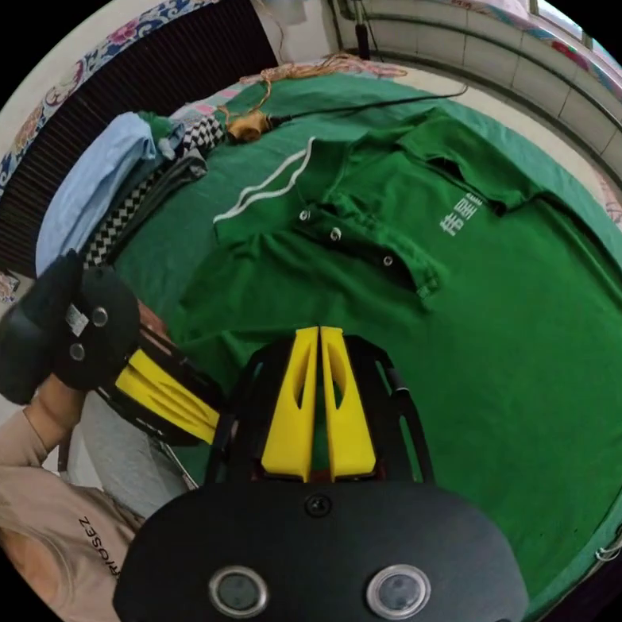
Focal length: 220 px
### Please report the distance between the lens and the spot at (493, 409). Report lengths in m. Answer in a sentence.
In camera coordinates, the spot at (493, 409) has a depth of 0.166 m.

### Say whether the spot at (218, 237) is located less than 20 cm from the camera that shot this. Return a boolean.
False

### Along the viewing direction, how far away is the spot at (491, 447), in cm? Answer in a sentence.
Looking through the camera, the spot at (491, 447) is about 15.4 cm away.

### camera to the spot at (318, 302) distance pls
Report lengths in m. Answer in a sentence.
The spot at (318, 302) lies at roughly 0.234 m from the camera.

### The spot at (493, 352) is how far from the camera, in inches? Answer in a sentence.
The distance between the lens and the spot at (493, 352) is 7.2 in.

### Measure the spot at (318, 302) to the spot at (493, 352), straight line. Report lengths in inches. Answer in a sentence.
The Euclidean distance from the spot at (318, 302) to the spot at (493, 352) measures 7.7 in.

